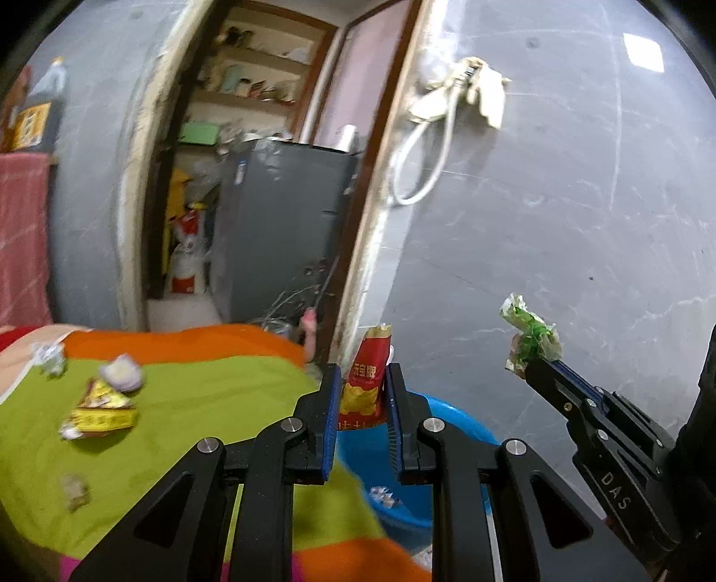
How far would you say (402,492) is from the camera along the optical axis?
0.476 metres

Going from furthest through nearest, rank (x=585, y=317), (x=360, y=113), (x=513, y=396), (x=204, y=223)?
(x=204, y=223), (x=360, y=113), (x=513, y=396), (x=585, y=317)

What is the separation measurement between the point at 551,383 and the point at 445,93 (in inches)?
31.84

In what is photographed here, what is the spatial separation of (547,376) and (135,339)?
39.3cm

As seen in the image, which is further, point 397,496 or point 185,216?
point 185,216

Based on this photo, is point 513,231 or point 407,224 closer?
point 513,231

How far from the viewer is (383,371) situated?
0.112m

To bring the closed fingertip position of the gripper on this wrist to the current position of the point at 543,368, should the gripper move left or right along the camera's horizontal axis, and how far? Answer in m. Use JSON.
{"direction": "right", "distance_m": 0.105}

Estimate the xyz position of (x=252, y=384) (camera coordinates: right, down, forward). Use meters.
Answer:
(-0.103, 0.079, 0.241)

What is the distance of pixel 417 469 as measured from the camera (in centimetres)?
6.3

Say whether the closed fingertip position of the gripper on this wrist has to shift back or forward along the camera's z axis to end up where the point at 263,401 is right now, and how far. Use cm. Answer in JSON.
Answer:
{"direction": "forward", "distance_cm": 9.5}

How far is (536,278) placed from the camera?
0.553 metres

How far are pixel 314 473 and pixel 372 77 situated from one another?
5.207 ft

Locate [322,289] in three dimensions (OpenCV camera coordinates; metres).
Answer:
(-0.154, -0.049, 1.127)

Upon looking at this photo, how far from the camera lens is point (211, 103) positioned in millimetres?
1272

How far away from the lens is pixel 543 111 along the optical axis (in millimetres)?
463

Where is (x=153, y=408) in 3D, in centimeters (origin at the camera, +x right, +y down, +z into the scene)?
(-18.3, 9.4, 17.9)

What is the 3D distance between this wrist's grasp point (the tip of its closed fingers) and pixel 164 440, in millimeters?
172

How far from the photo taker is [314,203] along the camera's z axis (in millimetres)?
1091

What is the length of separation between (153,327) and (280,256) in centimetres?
71.2

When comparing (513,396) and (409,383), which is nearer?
(513,396)

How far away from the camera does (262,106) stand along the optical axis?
1.474 metres

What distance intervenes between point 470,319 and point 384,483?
18.72 inches

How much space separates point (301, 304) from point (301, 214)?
0.384 meters

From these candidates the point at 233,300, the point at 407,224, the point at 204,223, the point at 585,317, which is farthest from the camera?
the point at 204,223

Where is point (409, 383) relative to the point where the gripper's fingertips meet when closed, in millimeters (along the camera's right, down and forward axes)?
(170, 246, 770)

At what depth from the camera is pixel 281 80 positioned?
1.439 meters
